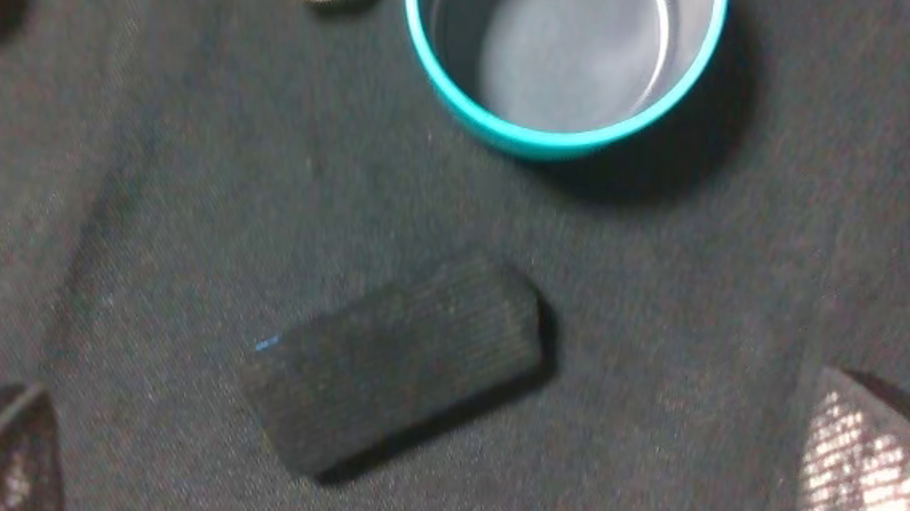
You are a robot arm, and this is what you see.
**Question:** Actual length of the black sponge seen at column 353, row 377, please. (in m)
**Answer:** 0.118m

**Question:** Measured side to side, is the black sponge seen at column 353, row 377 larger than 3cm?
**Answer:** yes

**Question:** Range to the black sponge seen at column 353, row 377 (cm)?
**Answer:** 37.6cm

